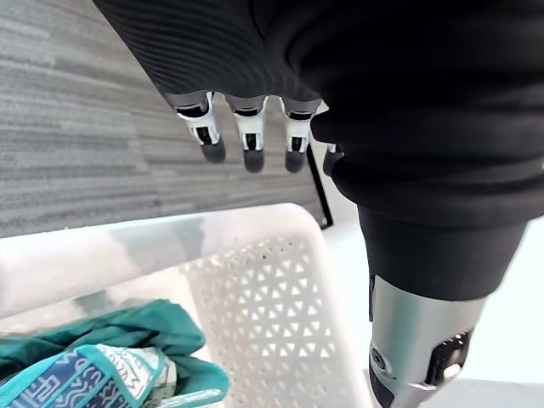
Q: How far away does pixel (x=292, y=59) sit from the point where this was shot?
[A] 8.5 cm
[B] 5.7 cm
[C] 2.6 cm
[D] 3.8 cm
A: B
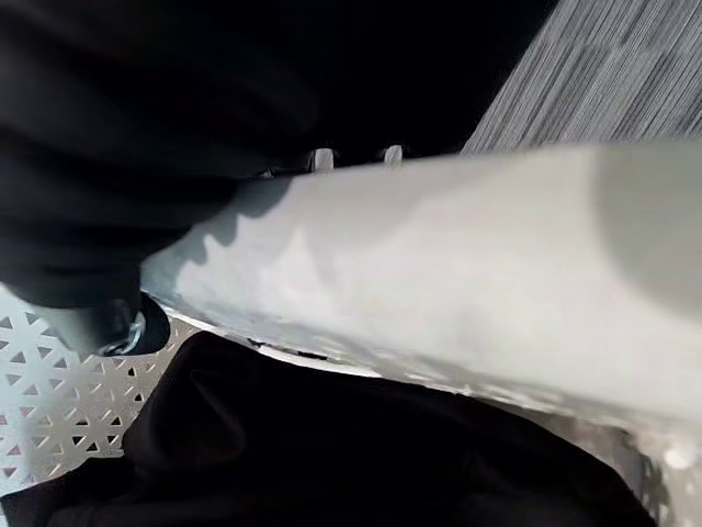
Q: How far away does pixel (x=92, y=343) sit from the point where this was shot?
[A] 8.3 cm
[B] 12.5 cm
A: A
